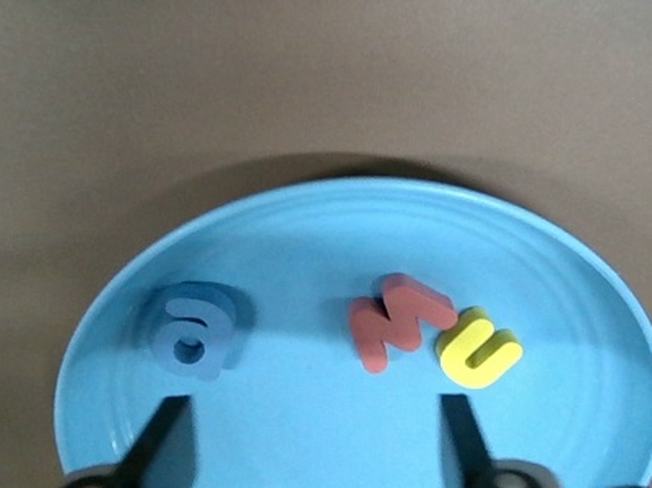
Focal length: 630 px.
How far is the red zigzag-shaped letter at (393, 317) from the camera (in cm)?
20.3
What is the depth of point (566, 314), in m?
0.200
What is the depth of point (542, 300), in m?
0.199
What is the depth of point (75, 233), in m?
0.197
